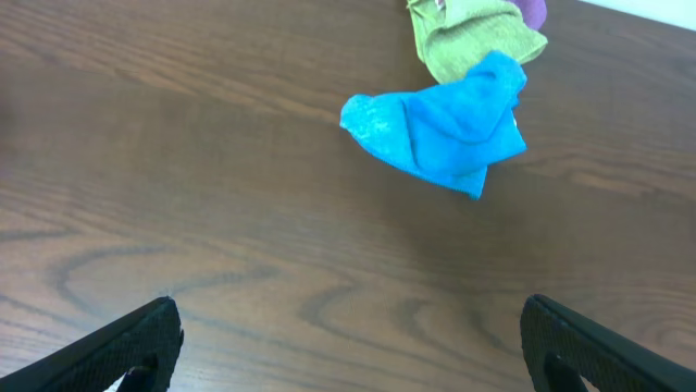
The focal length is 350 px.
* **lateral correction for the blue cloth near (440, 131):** right
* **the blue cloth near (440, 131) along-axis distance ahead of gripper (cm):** 34.0
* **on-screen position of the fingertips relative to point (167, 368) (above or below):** above
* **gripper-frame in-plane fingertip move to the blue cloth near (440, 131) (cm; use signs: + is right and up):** 11.1, -3.4
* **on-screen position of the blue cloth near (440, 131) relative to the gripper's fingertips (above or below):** above
